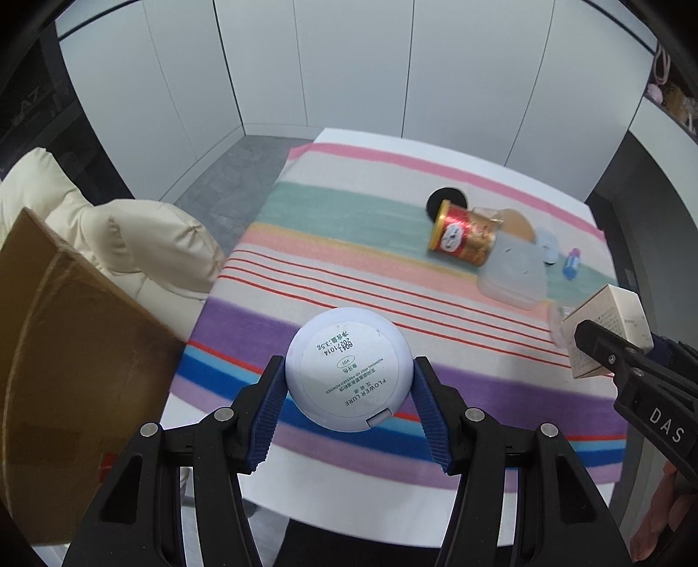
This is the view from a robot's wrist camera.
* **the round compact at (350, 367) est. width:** 5.5 centimetres.
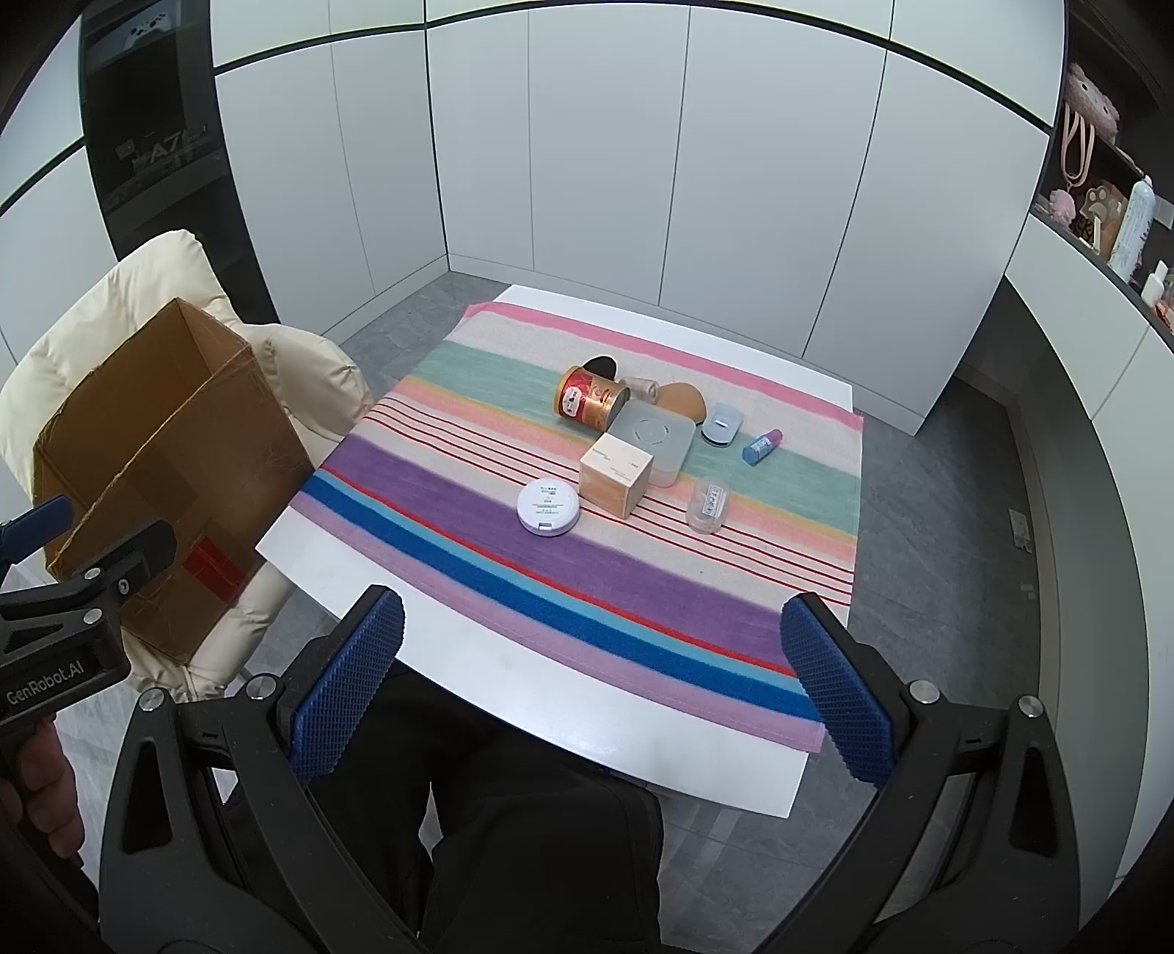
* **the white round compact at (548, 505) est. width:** 5.5 centimetres.
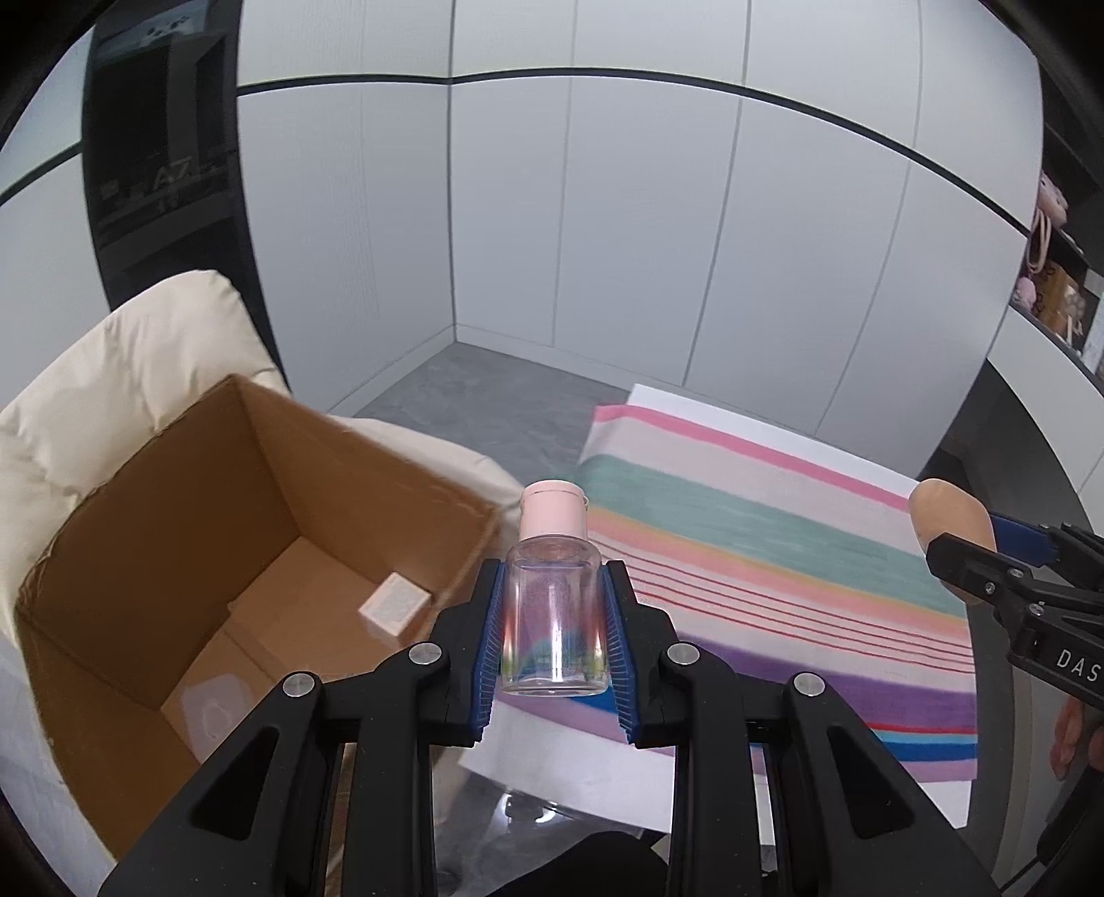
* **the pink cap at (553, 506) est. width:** 1.9 centimetres.
